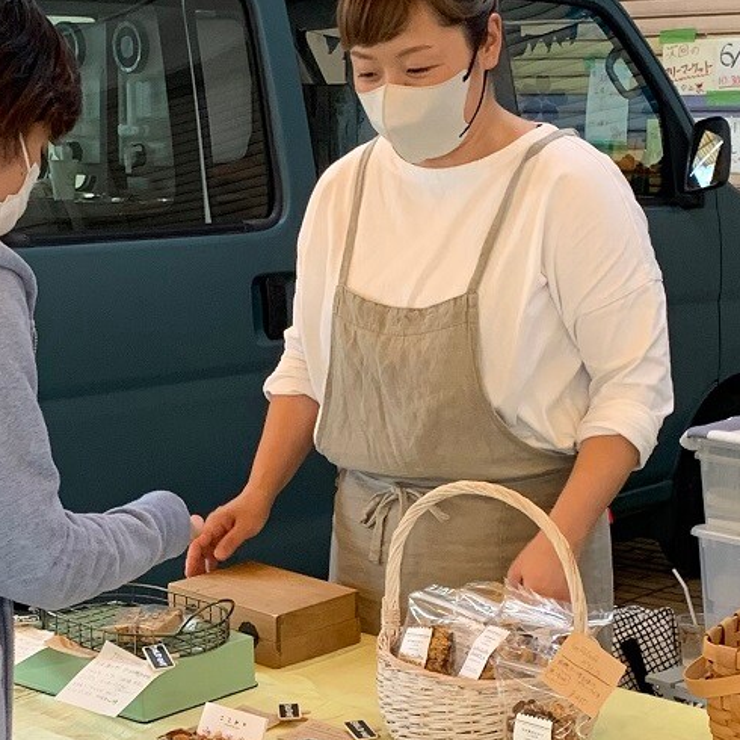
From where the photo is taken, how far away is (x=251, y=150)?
4604 mm

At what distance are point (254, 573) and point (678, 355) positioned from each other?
319cm

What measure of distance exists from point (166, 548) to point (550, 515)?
727 mm

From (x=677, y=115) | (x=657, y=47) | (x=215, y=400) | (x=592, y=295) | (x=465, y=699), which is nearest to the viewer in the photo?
(x=465, y=699)

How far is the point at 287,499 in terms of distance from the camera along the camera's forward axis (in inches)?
183

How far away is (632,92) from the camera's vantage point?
5.73 m

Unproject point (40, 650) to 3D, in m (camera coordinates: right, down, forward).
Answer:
(-0.48, 0.41, 2.57)

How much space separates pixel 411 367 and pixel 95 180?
5.71 feet

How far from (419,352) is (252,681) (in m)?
0.56

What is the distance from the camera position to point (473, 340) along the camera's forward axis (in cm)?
269

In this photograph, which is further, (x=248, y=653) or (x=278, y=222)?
(x=278, y=222)

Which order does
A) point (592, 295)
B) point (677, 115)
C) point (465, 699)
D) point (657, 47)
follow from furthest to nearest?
point (657, 47)
point (677, 115)
point (592, 295)
point (465, 699)

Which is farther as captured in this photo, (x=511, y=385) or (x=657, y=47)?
(x=657, y=47)

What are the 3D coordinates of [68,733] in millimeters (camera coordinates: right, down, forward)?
(-399, 481, 2332)

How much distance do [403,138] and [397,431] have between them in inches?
17.3

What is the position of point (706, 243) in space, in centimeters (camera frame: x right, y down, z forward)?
(106, -39, 588)

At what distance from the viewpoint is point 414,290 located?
9.02 feet

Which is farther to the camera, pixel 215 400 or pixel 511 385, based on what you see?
pixel 215 400

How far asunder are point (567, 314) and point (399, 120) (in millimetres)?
380

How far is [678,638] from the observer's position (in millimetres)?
3575

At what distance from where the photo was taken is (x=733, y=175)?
8.14m

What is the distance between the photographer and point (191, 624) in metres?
2.52

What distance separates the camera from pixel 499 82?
5.22 meters
